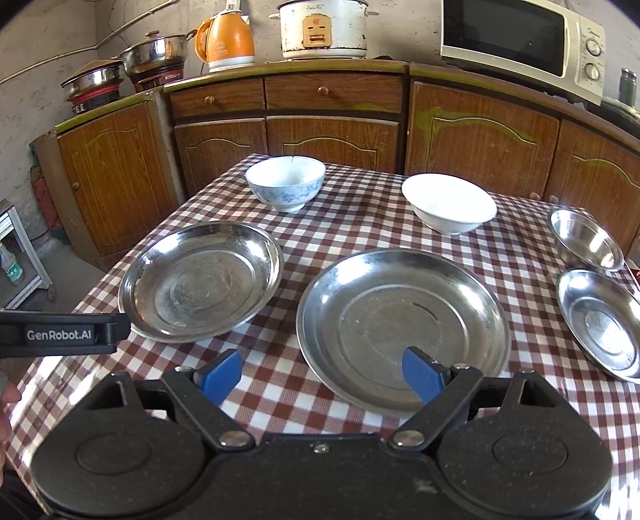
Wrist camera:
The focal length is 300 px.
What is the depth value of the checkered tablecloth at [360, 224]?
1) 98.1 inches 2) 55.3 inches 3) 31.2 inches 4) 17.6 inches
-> 4
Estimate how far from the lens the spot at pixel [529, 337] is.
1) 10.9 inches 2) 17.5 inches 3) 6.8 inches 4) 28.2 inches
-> 1
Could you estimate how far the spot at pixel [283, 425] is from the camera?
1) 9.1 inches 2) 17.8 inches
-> 1
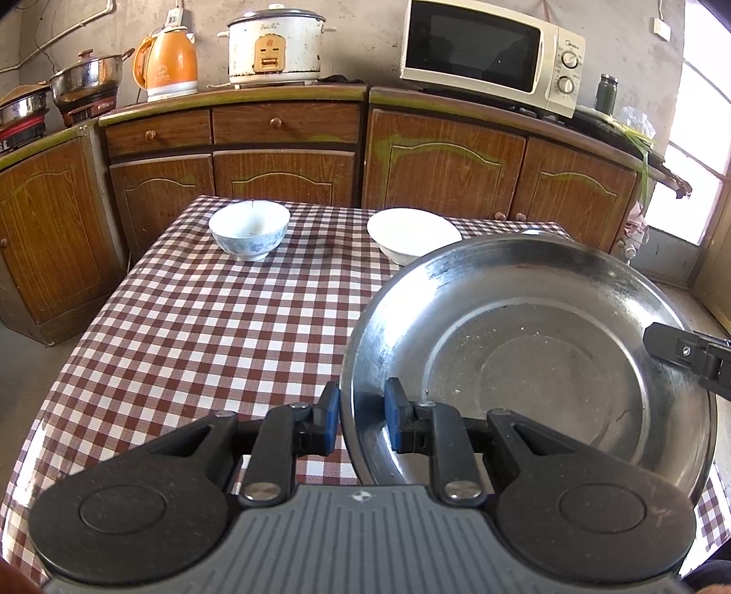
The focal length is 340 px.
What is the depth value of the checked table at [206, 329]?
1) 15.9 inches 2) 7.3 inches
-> 1
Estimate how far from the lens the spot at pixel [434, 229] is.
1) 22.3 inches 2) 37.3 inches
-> 1
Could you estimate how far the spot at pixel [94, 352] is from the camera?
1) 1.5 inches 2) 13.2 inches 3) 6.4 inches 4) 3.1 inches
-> 2
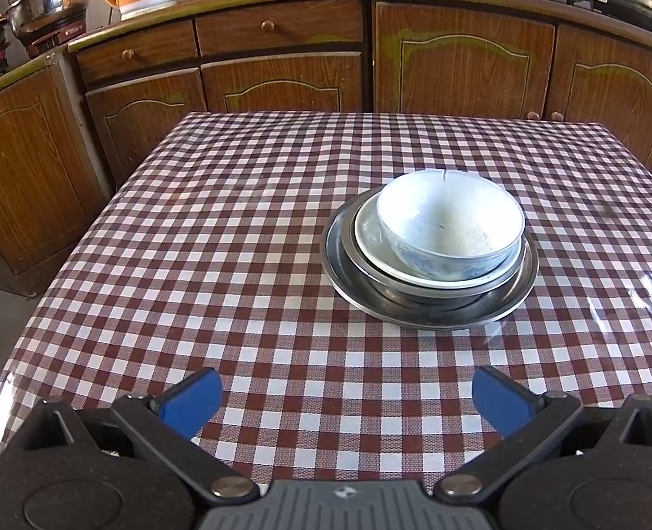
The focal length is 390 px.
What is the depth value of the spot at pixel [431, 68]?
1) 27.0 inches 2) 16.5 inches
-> 1
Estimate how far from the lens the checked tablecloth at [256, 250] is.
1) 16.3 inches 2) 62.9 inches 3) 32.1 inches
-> 1
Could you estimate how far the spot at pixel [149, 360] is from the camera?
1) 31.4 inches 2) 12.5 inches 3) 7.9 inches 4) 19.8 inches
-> 2
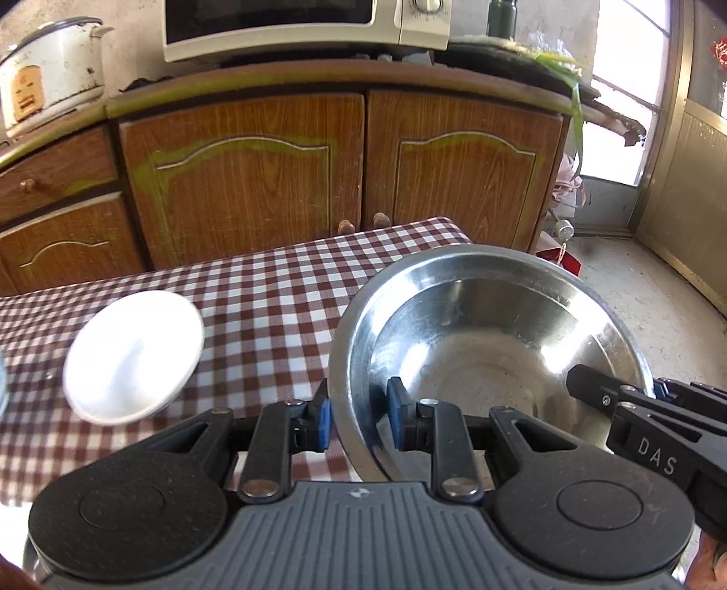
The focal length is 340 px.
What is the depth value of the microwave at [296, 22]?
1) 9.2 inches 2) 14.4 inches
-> 2
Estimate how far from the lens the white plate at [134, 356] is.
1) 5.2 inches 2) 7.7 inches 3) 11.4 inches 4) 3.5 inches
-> 3
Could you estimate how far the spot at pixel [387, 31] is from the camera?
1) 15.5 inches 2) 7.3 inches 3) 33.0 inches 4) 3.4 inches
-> 1
